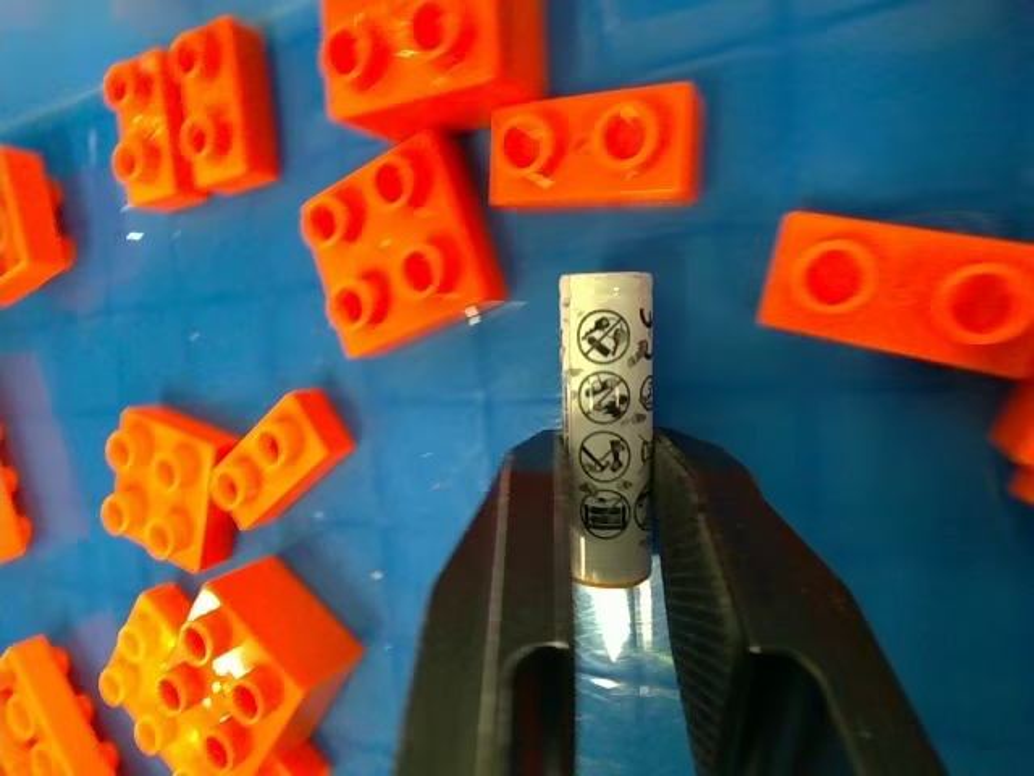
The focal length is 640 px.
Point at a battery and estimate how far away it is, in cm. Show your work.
Location: (608, 424)
Edges: (606, 274), (606, 587)
Apparent span = 587 − 274 = 313 px
True span ≈ 4.7 cm
Depth = focal length × true span ÷ apparent span = 640 × 4.7 ÷ 313 = 9.6 cm
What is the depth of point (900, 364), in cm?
9.1
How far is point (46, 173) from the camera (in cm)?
17.0
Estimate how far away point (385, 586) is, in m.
0.137
